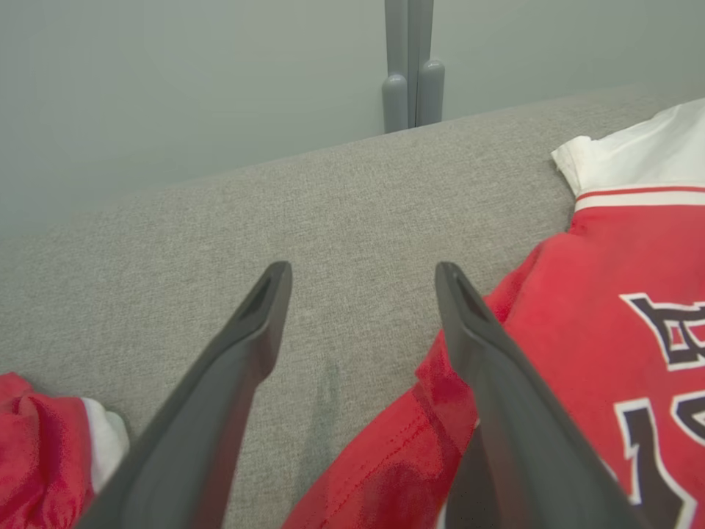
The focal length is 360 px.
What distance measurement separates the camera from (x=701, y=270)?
0.162 m

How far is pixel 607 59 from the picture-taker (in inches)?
22.19

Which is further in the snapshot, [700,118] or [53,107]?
[53,107]

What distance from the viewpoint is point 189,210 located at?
10.12 inches

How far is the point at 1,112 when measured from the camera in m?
0.436

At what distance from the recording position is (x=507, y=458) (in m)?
0.064

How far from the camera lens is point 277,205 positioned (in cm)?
24.7

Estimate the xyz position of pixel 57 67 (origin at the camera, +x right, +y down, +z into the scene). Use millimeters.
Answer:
(-357, -239, 410)

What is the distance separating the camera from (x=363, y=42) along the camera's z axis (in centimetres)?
47.1

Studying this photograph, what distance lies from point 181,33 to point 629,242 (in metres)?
0.494

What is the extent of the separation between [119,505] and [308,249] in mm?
176

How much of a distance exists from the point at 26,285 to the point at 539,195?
345mm

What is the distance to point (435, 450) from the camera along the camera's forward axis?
0.465 ft

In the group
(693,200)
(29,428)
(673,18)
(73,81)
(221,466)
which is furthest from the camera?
(673,18)

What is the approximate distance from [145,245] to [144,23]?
32.2 centimetres

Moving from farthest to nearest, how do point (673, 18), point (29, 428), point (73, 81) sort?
point (673, 18)
point (73, 81)
point (29, 428)

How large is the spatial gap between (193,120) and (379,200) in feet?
1.305

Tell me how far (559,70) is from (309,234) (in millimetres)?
580

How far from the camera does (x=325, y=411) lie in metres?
0.167

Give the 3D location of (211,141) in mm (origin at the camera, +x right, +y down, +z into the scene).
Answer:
(-214, -188, 538)

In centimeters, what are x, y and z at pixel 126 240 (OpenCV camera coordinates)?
(-15.7, -1.7, 24.6)

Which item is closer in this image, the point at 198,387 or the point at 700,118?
the point at 198,387

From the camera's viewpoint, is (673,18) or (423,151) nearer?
(423,151)
